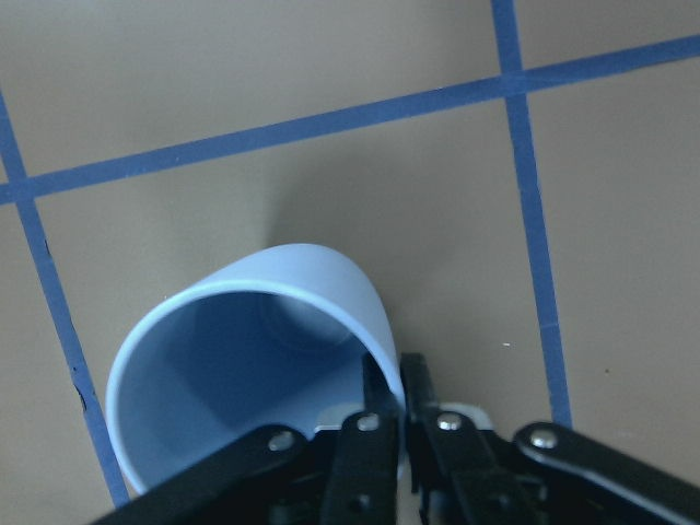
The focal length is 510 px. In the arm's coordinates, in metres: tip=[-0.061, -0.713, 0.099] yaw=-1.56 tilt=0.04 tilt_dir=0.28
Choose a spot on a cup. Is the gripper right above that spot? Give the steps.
Cup: at (258, 345)
Where the gripper would land: (395, 384)
Gap right in the image: about -0.059 m
Gap up in the image: about -0.009 m, after correcting for the viewing angle (in raw pixels, the point is above the landing spot)
Image right, in the arm's axes = (cos(yaw), sin(yaw)) = (cos(-1.56), sin(-1.56)) = (0.011, -1.000)
Image up, in the arm's axes = (-sin(yaw), cos(yaw)) = (1.000, 0.011)
Move = gap right * image right + gap up * image up = -0.059 * (0.011, -1.000) + (-0.009) * (1.000, 0.011) = (-0.010, 0.059) m
New position = tip + move = (-0.061, -0.713) + (-0.010, 0.059) = (-0.071, -0.654) m
Length of the move = sqrt((-0.010)^2 + 0.059^2) = 0.060 m
Lined up (within 0.02 m)? 0.060 >= 0.02, so no
